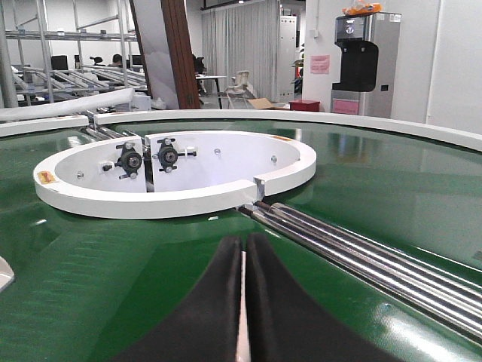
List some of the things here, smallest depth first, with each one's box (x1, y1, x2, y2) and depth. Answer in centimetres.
- metal rod: [249, 204, 482, 342]; 41.2 cm
- black valve: [114, 142, 142, 179]; 104.3 cm
- black valve: [157, 138, 178, 173]; 111.6 cm

